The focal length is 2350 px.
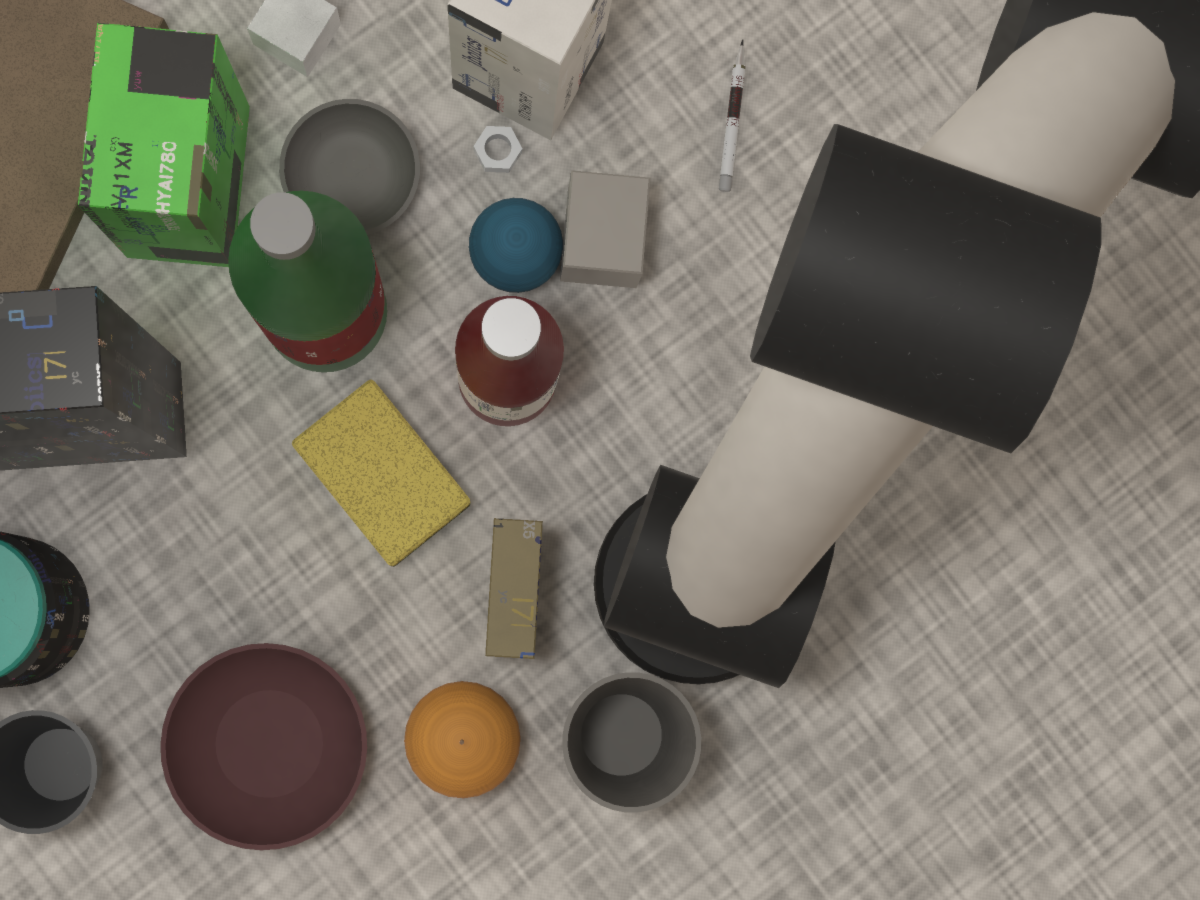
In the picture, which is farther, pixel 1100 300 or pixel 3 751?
pixel 1100 300

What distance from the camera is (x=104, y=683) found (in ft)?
4.61

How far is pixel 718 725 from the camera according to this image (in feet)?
4.66

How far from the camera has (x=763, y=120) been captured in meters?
1.45

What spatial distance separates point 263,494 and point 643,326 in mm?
252

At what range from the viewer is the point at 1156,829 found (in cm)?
142.8

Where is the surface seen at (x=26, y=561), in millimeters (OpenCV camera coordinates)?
(-311, 60, 1274)

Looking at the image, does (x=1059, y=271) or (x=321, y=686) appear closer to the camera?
(x=1059, y=271)

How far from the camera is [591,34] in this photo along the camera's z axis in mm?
1340

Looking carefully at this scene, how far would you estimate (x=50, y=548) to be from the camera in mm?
1379

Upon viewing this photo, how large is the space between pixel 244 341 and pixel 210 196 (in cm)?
15.0

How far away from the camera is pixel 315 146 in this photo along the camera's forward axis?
1.43 metres

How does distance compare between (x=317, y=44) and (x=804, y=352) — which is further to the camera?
(x=317, y=44)

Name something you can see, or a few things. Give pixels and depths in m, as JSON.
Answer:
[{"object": "box", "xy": [514, 588], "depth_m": 1.331}]

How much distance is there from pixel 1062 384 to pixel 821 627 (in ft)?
0.69

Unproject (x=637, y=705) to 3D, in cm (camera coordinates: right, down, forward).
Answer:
(2.3, 15.4, 141.5)

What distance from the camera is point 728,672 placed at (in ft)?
4.55

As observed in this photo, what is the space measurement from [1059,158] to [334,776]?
67.9 cm
